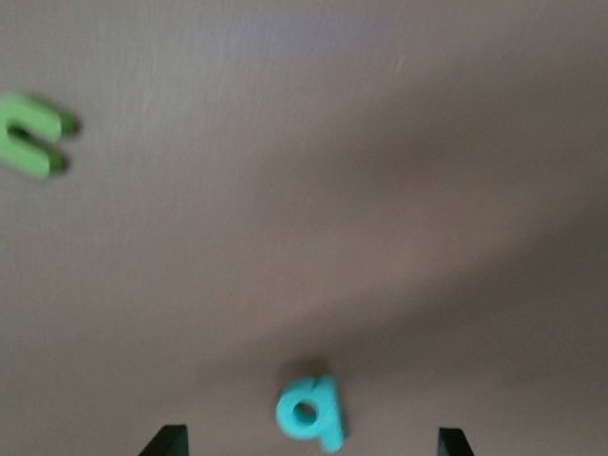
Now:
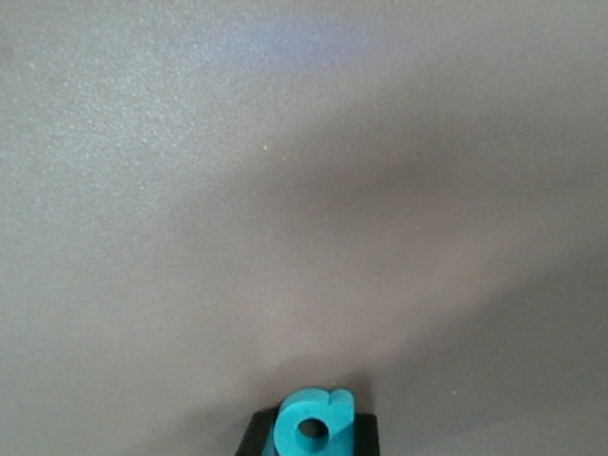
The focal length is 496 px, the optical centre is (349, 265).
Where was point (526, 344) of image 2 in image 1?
[489, 335]
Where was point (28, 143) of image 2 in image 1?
[107, 181]
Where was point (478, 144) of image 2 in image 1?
[451, 184]
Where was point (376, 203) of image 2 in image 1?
[372, 228]
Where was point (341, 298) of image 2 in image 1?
[345, 299]
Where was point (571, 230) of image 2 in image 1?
[524, 249]
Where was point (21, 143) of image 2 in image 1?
[102, 181]
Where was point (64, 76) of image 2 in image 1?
[135, 131]
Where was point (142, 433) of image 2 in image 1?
[191, 398]
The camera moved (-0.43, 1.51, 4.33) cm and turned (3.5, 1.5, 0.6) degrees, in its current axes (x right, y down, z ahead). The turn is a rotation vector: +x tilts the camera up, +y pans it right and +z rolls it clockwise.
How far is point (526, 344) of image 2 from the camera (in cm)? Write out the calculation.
Match in image 1: (489, 335)
Lens distortion: small
With the camera's turn undone = (489, 335) rotated by (-3.5, -1.5, -0.6) degrees = (477, 364)
Parallax in x = 477 − 526 = -49 px
Pixels from centre = 477 − 349 = 128 px
Depth = (focal length × move right − pixels from centre × move ahead) / parallax = (496 × (-0.43) − 128 × 4.33) / (-49) = (-213.28 − 554.24) / (-49) = -767.52 / (-49) = 15.7 cm
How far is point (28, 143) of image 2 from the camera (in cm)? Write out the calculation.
Match in image 1: (107, 181)
Lens distortion: small
With the camera's turn undone = (107, 181) rotated by (-3.5, -1.5, -0.6) degrees = (92, 214)
Parallax in y = 214 − 143 = 71 px
Pixels from centre = 214 − 265 = -51 px
Depth = (focal length × move down − pixels from centre × move ahead) / parallax = (496 × 1.51 − (-51) × 4.33) / 71 = (748.96 − (-220.83)) / 71 = 969.79 / 71 = 13.7 cm
